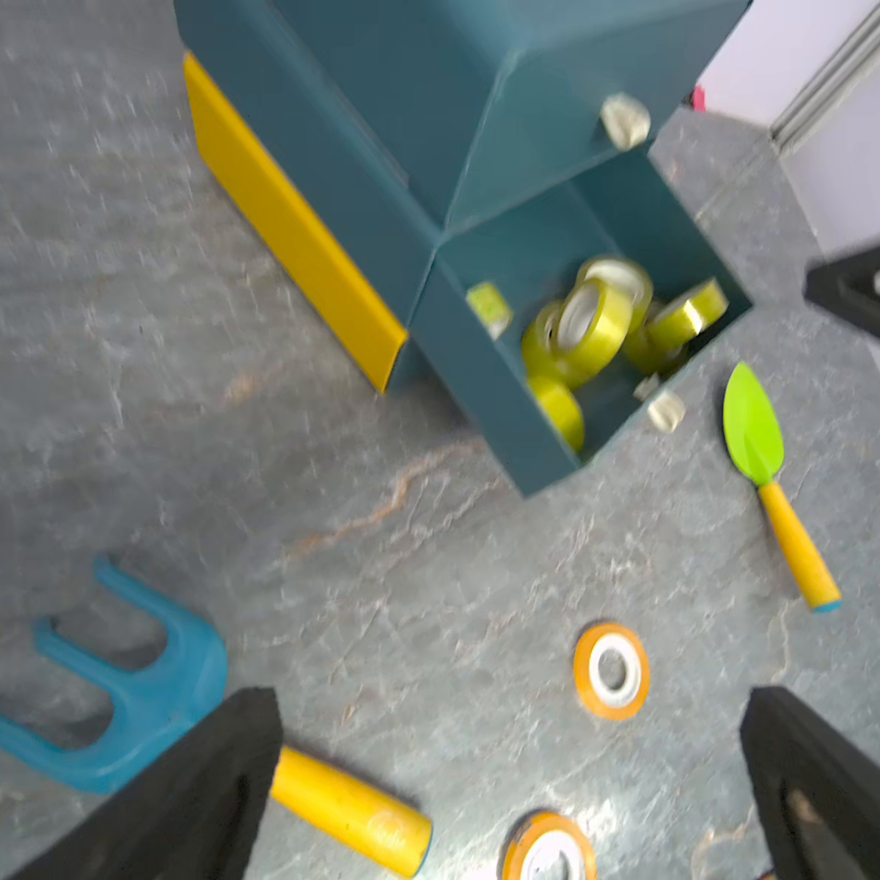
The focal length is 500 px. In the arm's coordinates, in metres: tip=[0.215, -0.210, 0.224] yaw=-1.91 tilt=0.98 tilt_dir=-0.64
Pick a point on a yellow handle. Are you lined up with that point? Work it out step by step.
Yellow handle: pixel (346, 808)
Where the gripper would land if it went straight down: (349, 695)
Gap right in the picture ~ 0.002 m
Gap up in the picture ~ -0.045 m
Picture right, in the arm's axes = (cos(yaw), sin(yaw)) = (cos(-1.91), sin(-1.91)) = (-0.333, -0.943)
Picture up, in the arm's axes = (-sin(yaw), cos(yaw)) = (0.943, -0.333)
Move = gap right * picture right + gap up * picture up = 0.002 * (-0.333, -0.943) + (-0.045) * (0.943, -0.333) = (-0.043, 0.013) m
New position = tip + move = (0.215, -0.210) + (-0.043, 0.013) = (0.172, -0.197) m
Length of the move = sqrt((-0.043)**2 + 0.013**2) = 0.045 m
Lined up (within 0.02 m)? 0.045 >= 0.02, so no
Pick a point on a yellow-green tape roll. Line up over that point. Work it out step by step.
Yellow-green tape roll: pixel (698, 306)
Where the gripper would land if it went straight down: (349, 695)
Gap right in the picture ~ 0.154 m
Gap up in the picture ~ 0.189 m
Picture right, in the arm's axes = (cos(yaw), sin(yaw)) = (cos(-1.91), sin(-1.91)) = (-0.333, -0.943)
Picture up, in the arm's axes = (-sin(yaw), cos(yaw)) = (0.943, -0.333)
Move = gap right * picture right + gap up * picture up = 0.154 * (-0.333, -0.943) + 0.189 * (0.943, -0.333) = (0.127, -0.208) m
New position = tip + move = (0.215, -0.210) + (0.127, -0.208) = (0.342, -0.418) m
Length of the move = sqrt(0.127**2 + (-0.208)**2) = 0.244 m
Lined up before the move (within 0.02 m)? 0.244 >= 0.02, so no
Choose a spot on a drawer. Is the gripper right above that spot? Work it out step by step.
Drawer: pixel (610, 212)
Where the gripper would land if it went straight down: (349, 695)
Gap right in the picture ~ 0.125 m
Gap up in the picture ~ 0.277 m
Picture right, in the arm's axes = (cos(yaw), sin(yaw)) = (cos(-1.91), sin(-1.91)) = (-0.333, -0.943)
Picture up, in the arm's axes = (-sin(yaw), cos(yaw)) = (0.943, -0.333)
Move = gap right * picture right + gap up * picture up = 0.125 * (-0.333, -0.943) + 0.277 * (0.943, -0.333) = (0.220, -0.210) m
New position = tip + move = (0.215, -0.210) + (0.220, -0.210) = (0.435, -0.420) m
Length of the move = sqrt(0.220**2 + (-0.210)**2) = 0.304 m
Lined up (within 0.02 m)? 0.304 >= 0.02, so no
